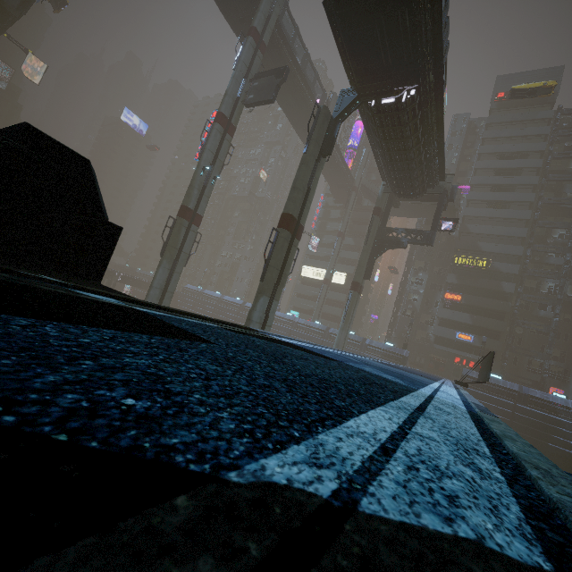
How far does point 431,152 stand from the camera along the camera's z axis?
915 inches

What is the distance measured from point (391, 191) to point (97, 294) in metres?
30.0

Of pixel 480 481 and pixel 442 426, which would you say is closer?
pixel 480 481

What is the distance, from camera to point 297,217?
1897 cm

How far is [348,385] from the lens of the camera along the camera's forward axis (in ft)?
8.82

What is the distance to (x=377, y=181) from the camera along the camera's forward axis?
61.3 metres

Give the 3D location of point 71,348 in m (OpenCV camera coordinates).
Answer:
(-0.89, 0.26, 1.19)

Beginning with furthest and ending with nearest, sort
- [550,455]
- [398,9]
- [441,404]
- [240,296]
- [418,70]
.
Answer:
[240,296] > [550,455] > [418,70] > [398,9] > [441,404]

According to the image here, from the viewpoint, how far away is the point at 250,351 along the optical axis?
9.33ft

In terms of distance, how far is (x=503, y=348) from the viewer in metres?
43.8

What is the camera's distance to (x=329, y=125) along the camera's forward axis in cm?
1934

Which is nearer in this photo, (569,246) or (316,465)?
(316,465)

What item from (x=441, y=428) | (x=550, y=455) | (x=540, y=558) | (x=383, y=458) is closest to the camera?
(x=540, y=558)

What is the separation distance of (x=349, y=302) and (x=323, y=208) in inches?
1627

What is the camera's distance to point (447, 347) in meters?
45.1

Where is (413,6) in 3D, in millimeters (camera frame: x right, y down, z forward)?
(6294, -13802, 14133)

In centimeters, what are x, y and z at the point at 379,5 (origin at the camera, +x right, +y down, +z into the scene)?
(475, -1425, 1455)

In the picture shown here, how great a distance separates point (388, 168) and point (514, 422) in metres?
30.8

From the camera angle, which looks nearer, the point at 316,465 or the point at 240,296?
the point at 316,465

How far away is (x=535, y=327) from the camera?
4388 centimetres

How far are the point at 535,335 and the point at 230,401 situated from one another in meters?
57.6

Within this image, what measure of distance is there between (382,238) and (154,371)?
33675 mm

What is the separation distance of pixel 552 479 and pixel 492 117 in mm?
68053
